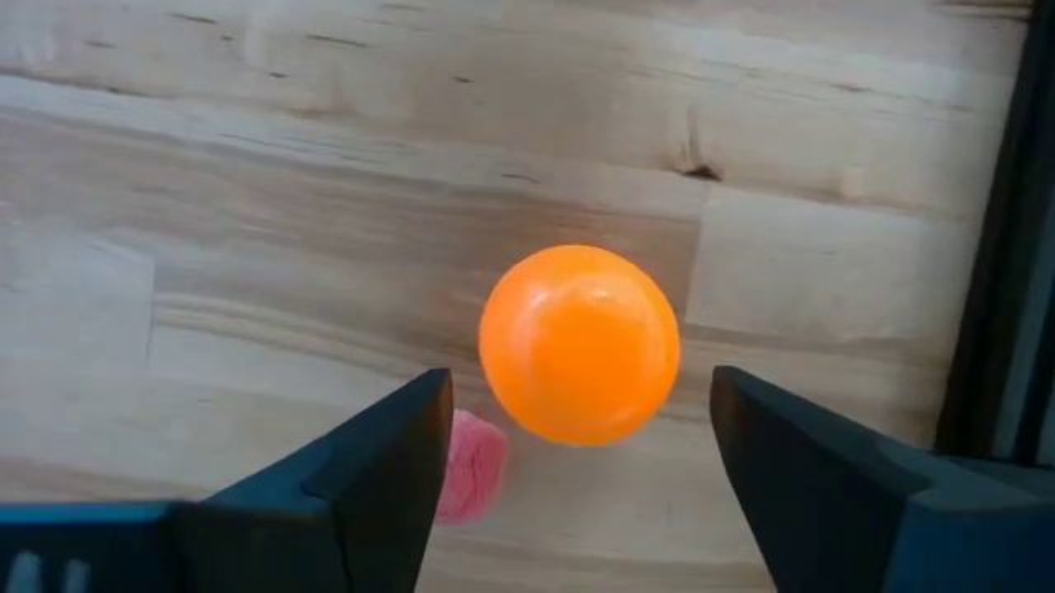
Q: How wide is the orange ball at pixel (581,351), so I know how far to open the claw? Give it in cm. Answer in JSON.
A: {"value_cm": 5}
